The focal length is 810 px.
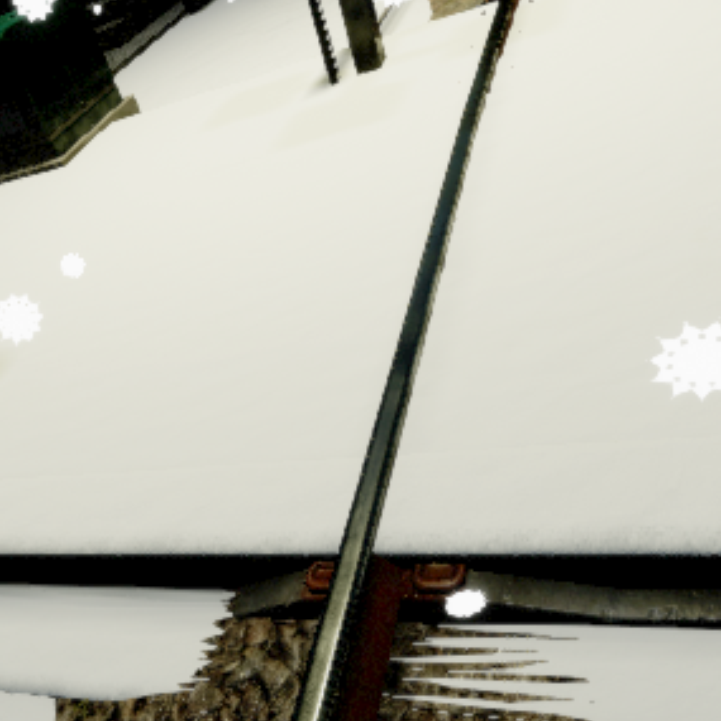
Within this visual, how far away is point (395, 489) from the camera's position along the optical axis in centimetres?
226

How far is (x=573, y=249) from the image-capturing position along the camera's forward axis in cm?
318

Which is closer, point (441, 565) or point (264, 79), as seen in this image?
point (441, 565)

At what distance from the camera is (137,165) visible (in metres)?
6.06

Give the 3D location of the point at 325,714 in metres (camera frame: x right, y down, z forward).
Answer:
(-0.08, 0.77, 1.66)

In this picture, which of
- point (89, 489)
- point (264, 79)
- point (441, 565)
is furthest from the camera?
point (264, 79)

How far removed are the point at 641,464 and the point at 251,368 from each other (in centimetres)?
153

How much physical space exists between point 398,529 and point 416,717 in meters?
0.48

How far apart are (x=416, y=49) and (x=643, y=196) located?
3268 millimetres

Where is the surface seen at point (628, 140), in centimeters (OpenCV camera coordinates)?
(108, -88, 383)

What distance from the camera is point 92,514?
2547 millimetres

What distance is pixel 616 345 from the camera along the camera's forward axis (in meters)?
2.64

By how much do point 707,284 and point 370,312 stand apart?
3.68 feet

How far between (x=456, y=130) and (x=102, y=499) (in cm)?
287

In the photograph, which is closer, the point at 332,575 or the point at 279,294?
the point at 332,575

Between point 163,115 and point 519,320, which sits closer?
point 519,320

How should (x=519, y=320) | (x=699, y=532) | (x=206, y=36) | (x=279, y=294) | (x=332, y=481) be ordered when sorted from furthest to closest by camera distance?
(x=206, y=36) → (x=279, y=294) → (x=519, y=320) → (x=332, y=481) → (x=699, y=532)

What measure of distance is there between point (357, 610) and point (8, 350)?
9.28ft

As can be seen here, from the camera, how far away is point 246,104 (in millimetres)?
6462

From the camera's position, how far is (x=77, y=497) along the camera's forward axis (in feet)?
8.69

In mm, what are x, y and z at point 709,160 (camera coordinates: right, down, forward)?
(1272, -706, 3461)

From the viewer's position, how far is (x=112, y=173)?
6118mm

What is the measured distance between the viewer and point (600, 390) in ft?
8.09
